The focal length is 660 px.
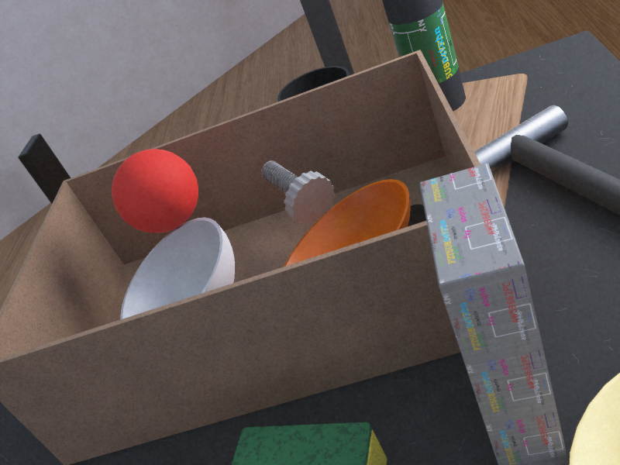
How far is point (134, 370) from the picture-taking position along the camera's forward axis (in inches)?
18.52

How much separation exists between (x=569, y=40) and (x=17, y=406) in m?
0.700

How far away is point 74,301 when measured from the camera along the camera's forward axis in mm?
613

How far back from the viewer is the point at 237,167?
670 millimetres

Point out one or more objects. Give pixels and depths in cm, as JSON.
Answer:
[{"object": "hammer", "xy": [550, 160], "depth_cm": 57.4}, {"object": "bolt", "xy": [301, 192], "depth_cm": 58.1}, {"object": "box", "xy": [493, 315], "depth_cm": 30.7}, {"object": "bowl", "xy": [181, 267], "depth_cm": 61.2}]

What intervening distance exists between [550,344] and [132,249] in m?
0.454

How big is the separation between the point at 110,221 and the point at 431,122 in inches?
13.81

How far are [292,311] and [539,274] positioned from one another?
7.99 inches

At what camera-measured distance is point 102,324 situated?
0.650 m

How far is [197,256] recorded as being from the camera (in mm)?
607

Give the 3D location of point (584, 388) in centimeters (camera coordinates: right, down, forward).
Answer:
(17.7, 10.1, 42.2)

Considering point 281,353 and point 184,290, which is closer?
point 281,353

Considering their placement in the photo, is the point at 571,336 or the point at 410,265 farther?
the point at 571,336

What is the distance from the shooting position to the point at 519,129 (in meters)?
0.623

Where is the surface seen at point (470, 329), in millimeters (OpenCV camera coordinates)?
(77, 46, 313)

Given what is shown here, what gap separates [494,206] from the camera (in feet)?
1.068

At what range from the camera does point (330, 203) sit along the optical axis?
61.0cm

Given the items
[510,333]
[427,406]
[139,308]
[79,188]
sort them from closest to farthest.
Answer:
1. [510,333]
2. [427,406]
3. [139,308]
4. [79,188]
